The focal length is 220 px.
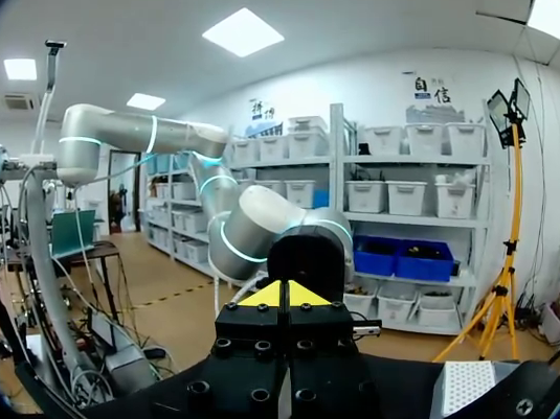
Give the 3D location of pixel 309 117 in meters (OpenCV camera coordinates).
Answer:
(0.250, -0.792, 1.776)

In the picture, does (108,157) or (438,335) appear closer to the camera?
(438,335)

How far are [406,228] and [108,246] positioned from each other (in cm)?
237.7

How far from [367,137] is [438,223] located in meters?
0.816

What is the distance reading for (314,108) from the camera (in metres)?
2.214

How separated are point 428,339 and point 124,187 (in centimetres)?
666.7

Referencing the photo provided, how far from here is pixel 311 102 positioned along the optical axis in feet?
7.313

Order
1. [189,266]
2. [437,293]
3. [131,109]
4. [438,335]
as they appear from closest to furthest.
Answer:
[438,335] → [437,293] → [189,266] → [131,109]

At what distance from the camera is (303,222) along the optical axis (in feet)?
1.152

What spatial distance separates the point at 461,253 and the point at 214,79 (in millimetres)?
3590

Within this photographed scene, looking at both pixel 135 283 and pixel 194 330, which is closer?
pixel 194 330

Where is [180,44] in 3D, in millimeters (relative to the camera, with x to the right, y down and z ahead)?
(-1096, -1774, 1711)

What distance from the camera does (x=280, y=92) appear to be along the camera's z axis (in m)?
2.460

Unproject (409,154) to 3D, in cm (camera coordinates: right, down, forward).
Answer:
(97.9, -41.5, 142.5)

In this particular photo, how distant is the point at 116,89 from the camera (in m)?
2.397

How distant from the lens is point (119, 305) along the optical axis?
1.506 m

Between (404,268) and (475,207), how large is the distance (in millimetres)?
860

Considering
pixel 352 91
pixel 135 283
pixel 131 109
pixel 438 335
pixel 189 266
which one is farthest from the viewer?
pixel 131 109

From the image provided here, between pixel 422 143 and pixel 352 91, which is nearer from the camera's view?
pixel 422 143

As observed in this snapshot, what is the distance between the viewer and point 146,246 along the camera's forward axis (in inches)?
148.25

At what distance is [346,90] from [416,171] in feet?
3.618

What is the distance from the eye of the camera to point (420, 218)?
49.50 inches

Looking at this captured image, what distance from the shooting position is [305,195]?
1813 mm
